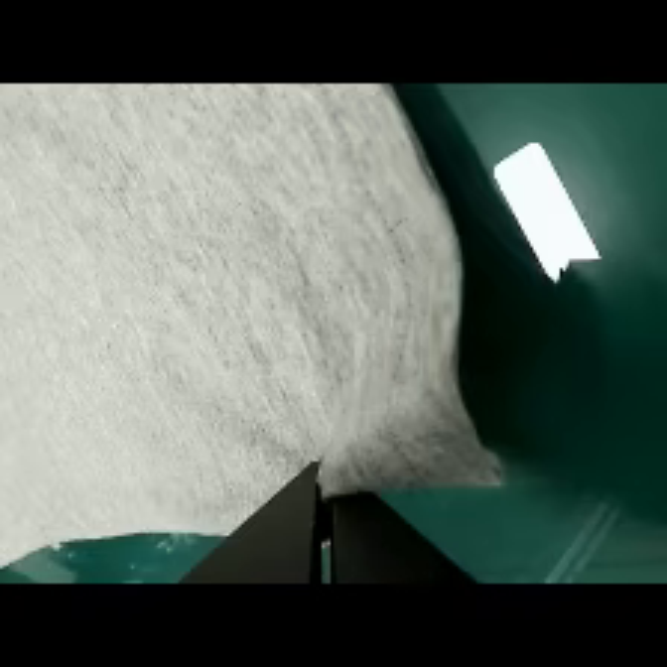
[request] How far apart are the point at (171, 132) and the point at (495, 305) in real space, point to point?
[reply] 9.2 centimetres
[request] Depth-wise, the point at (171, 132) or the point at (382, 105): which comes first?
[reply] the point at (382, 105)
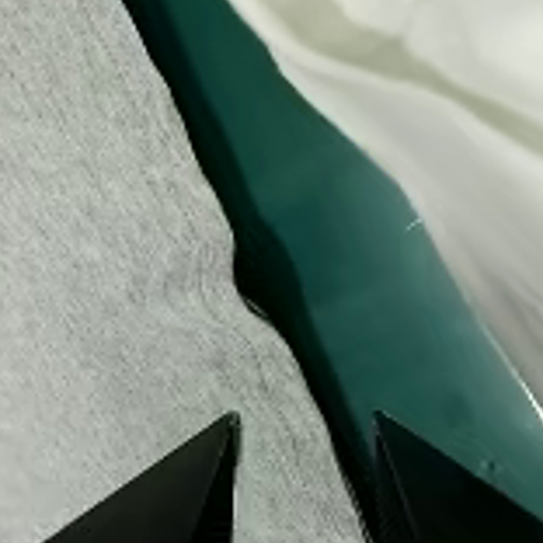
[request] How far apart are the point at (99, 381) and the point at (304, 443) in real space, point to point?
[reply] 8.8 centimetres
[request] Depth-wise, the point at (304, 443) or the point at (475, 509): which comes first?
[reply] the point at (475, 509)
